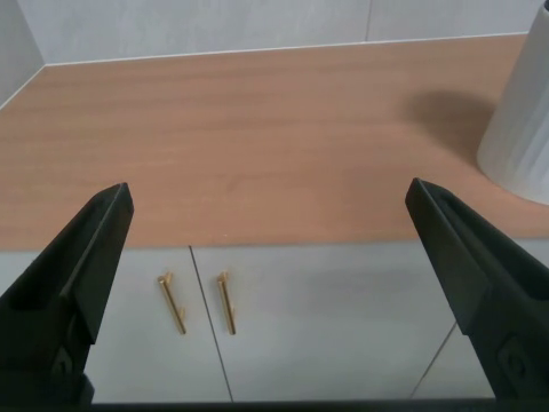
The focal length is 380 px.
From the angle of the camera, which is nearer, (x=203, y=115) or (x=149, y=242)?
(x=149, y=242)

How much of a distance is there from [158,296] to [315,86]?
49.6 centimetres

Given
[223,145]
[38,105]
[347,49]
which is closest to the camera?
[223,145]

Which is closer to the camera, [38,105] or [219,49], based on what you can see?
[38,105]

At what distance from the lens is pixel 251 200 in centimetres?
48.9

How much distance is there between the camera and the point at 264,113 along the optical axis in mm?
667

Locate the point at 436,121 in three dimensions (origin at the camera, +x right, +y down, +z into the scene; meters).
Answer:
(0.264, -0.139, 0.636)

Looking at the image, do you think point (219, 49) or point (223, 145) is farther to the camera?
point (219, 49)

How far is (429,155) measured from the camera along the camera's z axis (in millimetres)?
565

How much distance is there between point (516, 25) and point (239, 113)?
2.314 feet

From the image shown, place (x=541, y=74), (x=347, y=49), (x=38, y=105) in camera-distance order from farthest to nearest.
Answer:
1. (x=347, y=49)
2. (x=38, y=105)
3. (x=541, y=74)

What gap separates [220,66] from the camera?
84.2cm

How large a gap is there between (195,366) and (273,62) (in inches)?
27.44

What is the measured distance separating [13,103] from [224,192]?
1.860 ft

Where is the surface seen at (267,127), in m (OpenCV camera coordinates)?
(-0.015, -0.132, 0.629)

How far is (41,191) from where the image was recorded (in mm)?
513

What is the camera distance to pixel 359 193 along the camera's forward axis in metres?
0.498

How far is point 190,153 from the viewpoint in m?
0.573

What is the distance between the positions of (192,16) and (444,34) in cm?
58.9

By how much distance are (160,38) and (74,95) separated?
0.834 feet

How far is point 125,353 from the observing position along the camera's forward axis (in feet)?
2.383

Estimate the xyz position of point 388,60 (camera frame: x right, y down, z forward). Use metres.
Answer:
(0.249, -0.323, 0.847)

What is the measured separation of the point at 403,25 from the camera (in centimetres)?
88.5
